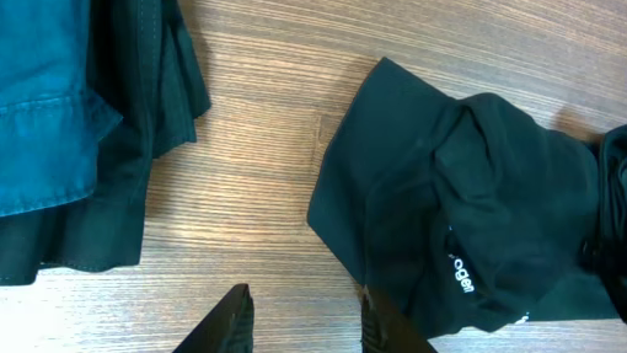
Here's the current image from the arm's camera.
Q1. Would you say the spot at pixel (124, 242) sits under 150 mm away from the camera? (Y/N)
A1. N

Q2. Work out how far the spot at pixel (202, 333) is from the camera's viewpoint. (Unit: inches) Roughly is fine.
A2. 3 in

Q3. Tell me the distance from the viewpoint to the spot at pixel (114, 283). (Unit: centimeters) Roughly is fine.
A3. 25 cm

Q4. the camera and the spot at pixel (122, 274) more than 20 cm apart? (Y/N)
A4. Y

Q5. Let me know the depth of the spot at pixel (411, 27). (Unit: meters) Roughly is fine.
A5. 0.30 m

